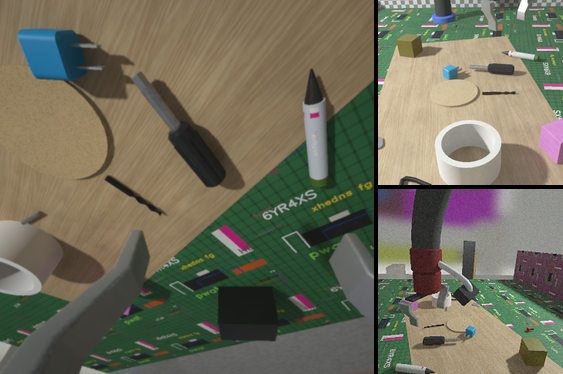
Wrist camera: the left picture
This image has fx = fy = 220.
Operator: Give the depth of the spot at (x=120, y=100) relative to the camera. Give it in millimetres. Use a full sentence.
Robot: The estimated depth of the spot at (x=120, y=100) from the camera is 184 millimetres.
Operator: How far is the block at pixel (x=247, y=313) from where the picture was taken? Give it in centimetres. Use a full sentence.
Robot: The block at pixel (x=247, y=313) lies at roughly 30.5 centimetres from the camera.
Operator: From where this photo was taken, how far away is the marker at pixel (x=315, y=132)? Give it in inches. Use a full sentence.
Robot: From where the picture was taken, the marker at pixel (x=315, y=132) is about 6.4 inches away.
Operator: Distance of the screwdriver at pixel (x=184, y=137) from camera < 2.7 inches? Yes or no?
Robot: No
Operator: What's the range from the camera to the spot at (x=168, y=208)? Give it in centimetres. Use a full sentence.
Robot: In this image, the depth of the spot at (x=168, y=208) is roughly 25.2 centimetres.
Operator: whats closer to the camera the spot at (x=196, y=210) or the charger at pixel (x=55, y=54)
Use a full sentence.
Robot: When the spot at (x=196, y=210) and the charger at pixel (x=55, y=54) are compared by distance to the camera, the closer is the charger at pixel (x=55, y=54).
